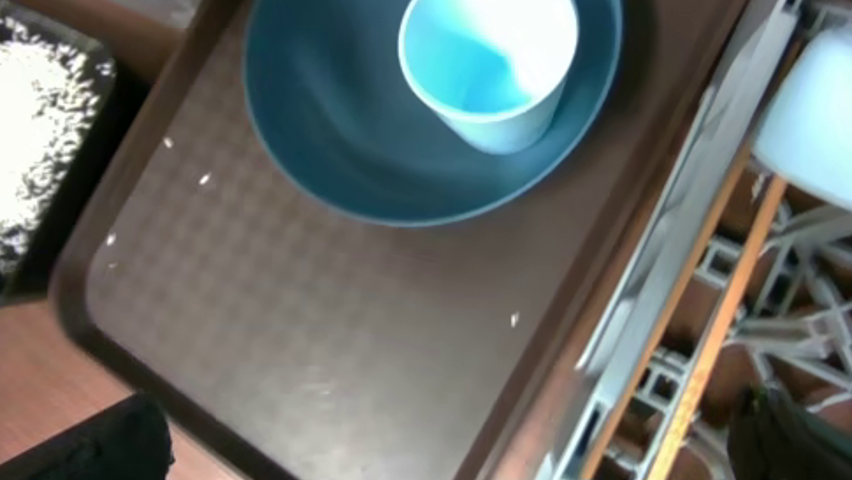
How much do the fingers need to go left or right to get in line with the large blue round plate at pixel (357, 141)?
Answer: Left: 4.8 centimetres.
Compute the distance along the gripper's forward axis from the finger tips to the large blue round plate at pixel (357, 141).
Answer: 26.0 centimetres.
How distant is the light-blue cup at pixel (489, 20) from the gripper fingertips?
Answer: 23.5 centimetres.
